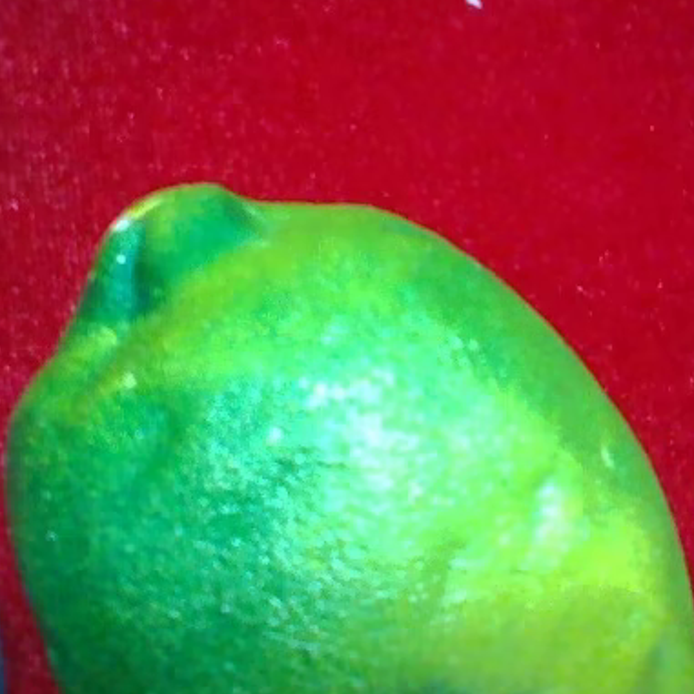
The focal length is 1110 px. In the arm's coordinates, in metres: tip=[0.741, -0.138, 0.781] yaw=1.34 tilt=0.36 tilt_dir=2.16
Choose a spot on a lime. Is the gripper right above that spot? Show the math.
Lime: at (347, 483)
Going straight down, the gripper lands at: (435, 585)
Error right in the image ~ -0.015 m
Error up in the image ~ 0.019 m
Image right, in the arm's axes = (cos(yaw), sin(yaw)) = (cos(1.34), sin(1.34)) = (0.229, 0.973)
Image up, in the arm's axes = (-sin(yaw), cos(yaw)) = (-0.973, 0.229)
Move = error right * image right + error up * image up = -0.015 * (0.229, 0.973) + 0.019 * (-0.973, 0.229) = (-0.022, -0.010) m
Target = tip + move = (0.741, -0.138) + (-0.022, -0.010) = (0.719, -0.148) m
Length of the move = sqrt((-0.022)**2 + (-0.010)**2) = 0.024 m
Lined up (within 0.02 m)? 0.024 >= 0.02, so no
